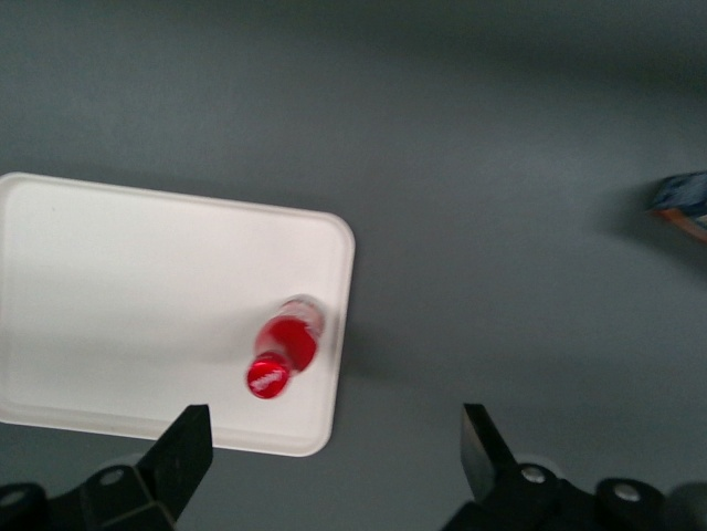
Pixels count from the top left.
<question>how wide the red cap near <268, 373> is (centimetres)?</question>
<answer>2.6 cm wide.</answer>
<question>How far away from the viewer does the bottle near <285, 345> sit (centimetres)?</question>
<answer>Depth: 31.3 cm.</answer>
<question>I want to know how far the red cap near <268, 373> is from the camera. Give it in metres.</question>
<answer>Around 0.274 m.</answer>
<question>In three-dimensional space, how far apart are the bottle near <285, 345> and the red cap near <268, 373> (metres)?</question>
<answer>~0.040 m</answer>
